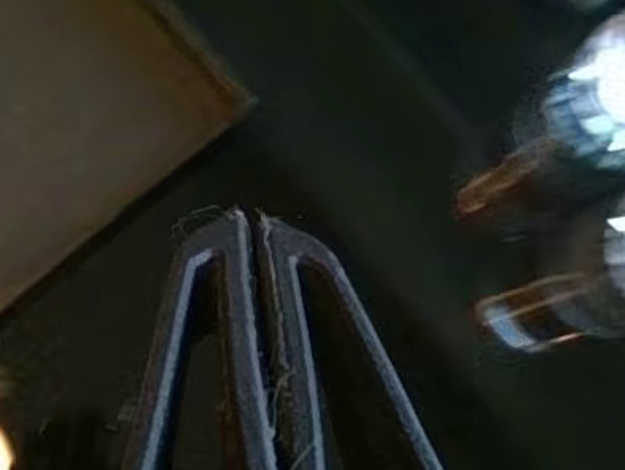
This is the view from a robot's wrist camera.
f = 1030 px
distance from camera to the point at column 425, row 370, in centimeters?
Approximately 43.9 centimeters.
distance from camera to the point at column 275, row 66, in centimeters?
Approximately 45.3 centimeters.
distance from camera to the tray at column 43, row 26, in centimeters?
Approximately 42.3 centimeters.
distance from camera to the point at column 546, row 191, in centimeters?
Approximately 47.2 centimeters.
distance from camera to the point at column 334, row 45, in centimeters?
Approximately 46.2 centimeters.
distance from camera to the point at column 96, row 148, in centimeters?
Approximately 41.8 centimeters.
